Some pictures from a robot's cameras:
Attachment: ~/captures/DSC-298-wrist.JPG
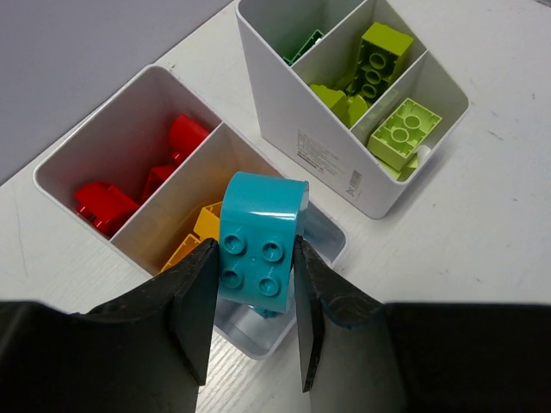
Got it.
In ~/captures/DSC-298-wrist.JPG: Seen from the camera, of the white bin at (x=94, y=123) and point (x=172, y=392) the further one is the white bin at (x=94, y=123).
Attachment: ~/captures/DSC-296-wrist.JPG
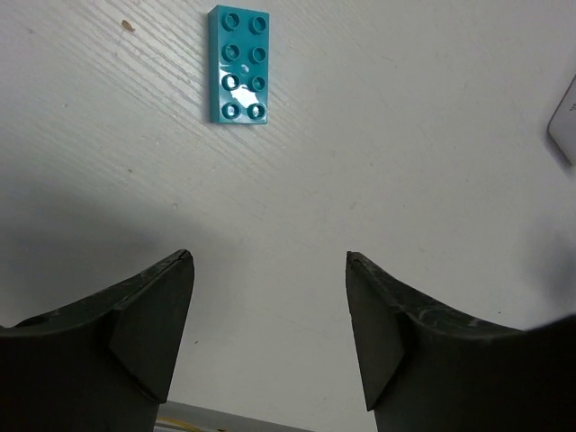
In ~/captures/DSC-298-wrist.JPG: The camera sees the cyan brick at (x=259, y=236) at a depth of 0.136 metres.
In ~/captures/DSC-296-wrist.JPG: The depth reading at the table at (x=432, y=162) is 0.320 metres.
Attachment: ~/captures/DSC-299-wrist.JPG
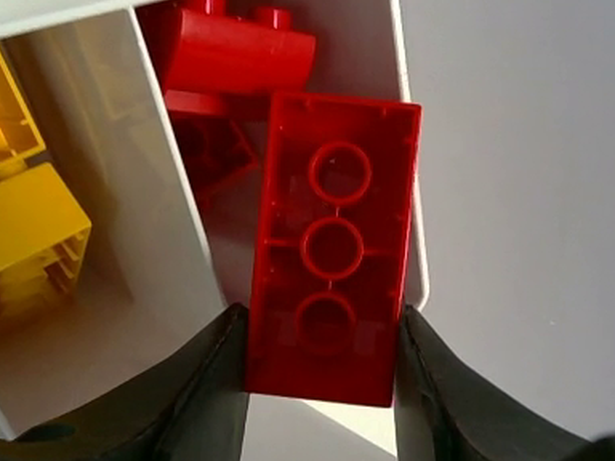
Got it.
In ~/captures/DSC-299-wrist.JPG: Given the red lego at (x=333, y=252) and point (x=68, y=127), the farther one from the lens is point (x=68, y=127).
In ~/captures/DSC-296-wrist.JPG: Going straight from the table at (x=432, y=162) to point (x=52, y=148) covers 0.293 metres.
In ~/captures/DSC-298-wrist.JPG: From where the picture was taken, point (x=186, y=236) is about 0.241 metres away.
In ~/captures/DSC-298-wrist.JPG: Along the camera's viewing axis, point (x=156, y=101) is 0.207 metres out.
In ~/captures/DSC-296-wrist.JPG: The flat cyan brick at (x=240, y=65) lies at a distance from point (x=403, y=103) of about 0.149 metres.
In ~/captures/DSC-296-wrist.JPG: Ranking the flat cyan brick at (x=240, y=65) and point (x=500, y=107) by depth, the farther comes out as point (x=500, y=107).
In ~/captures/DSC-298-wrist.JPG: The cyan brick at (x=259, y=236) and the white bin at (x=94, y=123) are 0.118 metres apart.
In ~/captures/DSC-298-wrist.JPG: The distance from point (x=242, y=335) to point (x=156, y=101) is 0.165 metres.
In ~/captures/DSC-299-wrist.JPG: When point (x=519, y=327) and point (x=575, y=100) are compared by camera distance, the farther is point (x=519, y=327).
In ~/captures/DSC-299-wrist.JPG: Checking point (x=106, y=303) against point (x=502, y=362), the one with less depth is point (x=106, y=303).
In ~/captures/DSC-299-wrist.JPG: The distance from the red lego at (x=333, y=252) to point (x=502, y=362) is 0.279 metres.
